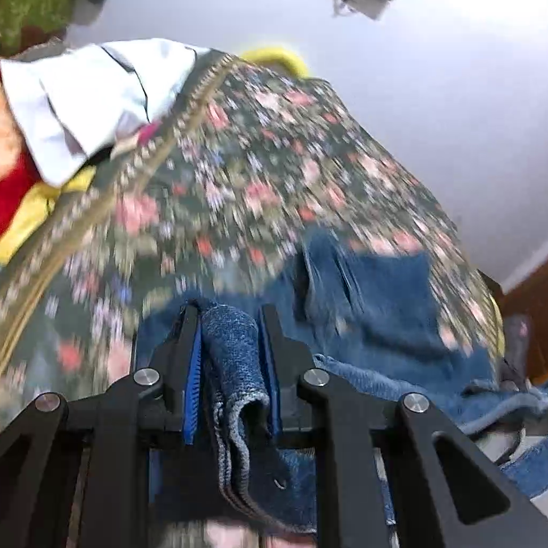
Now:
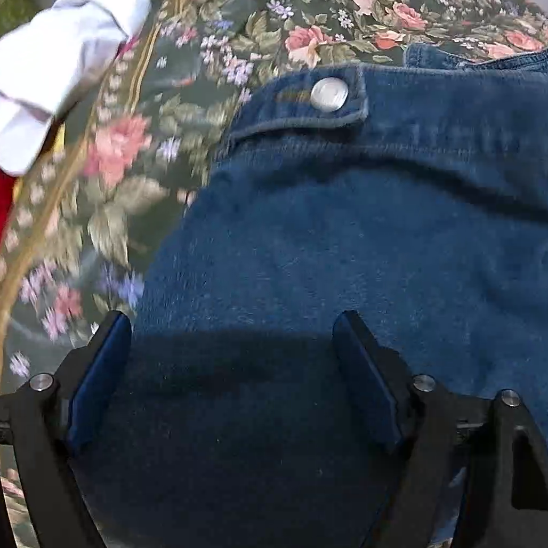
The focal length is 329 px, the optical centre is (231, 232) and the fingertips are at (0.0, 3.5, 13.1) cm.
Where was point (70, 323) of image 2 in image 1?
[91, 299]
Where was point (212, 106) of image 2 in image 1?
[195, 215]
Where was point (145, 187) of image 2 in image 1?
[150, 245]
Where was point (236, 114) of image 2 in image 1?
[208, 228]
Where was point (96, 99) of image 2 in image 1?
[121, 166]
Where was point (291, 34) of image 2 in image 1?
[252, 184]
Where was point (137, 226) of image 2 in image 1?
[140, 265]
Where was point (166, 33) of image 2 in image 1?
[180, 144]
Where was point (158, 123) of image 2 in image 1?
[165, 211]
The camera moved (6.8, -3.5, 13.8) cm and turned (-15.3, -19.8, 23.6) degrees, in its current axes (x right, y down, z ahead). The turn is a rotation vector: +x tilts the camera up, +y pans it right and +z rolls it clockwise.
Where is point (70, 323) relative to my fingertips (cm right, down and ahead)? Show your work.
Same point in image 1: (91, 299)
Lens distortion: noticeable, but triangulation still works here
Corrected for the turn = (91, 299) rotated by (15.3, 19.8, -23.6) degrees = (229, 234)
Shift in x = 229 - 70 = 159 px
Pixels from centre = 229 - 231 = -2 px
Depth = (focal length * move right - pixels from centre * move ahead) / shift = (329 * 6.8 - (-2) * 13.8) / 159 = (2237.2 - (-27.6)) / 159 = 2264.8 / 159 = 14.2 cm
Right of the camera ~ -7.8 cm
Down from the camera ~ 4.5 cm
From the fingertips = (right, down, depth) - fingertips = (-7.8, 4.5, 14.2) - (0.0, 3.5, 13.1) = (-7.8, 1.0, 1.1) cm
Between the fingers? no
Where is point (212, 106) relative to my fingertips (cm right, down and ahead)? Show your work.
Same point in image 1: (195, 215)
Lens distortion: small
Corrected for the turn = (195, 215) rotated by (15.3, 19.8, -23.6) degrees = (285, 117)
Shift in x = 285 - 212 = 73 px
Pixels from centre = 285 - 231 = 54 px
Depth = (focal length * move right - pixels from centre * move ahead) / shift = (329 * 6.8 - 54 * 13.8) / 73 = (2237.2 - 745.2) / 73 = 1492 / 73 = 20.4 cm
Right of the camera ~ -1.3 cm
Down from the camera ~ -8.2 cm
From the fingertips = (right, down, depth) - fingertips = (-1.3, -8.2, 20.4) - (0.0, 3.5, 13.1) = (-1.3, -11.7, 7.3) cm
Between the fingers? no
